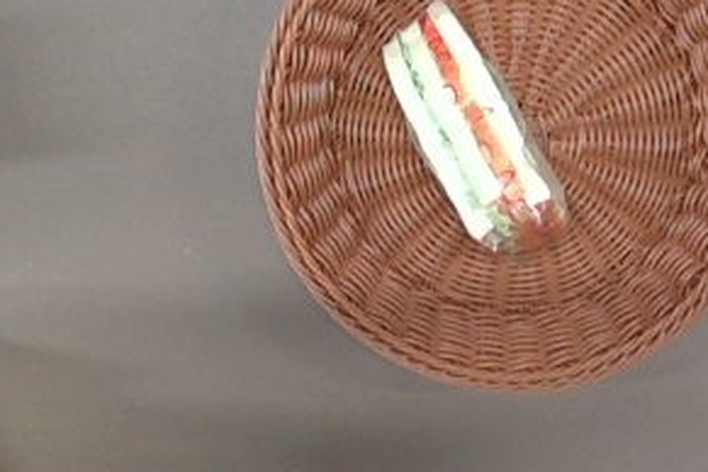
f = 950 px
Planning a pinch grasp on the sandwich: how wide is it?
approx. 5 cm
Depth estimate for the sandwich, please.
approx. 48 cm
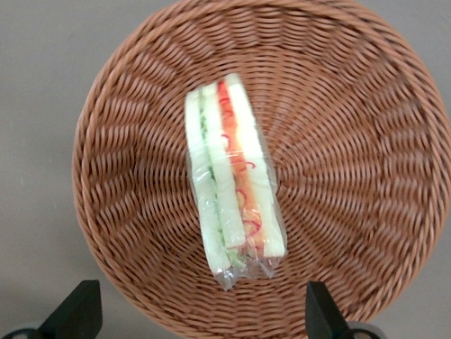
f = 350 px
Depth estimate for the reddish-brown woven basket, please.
approx. 30 cm
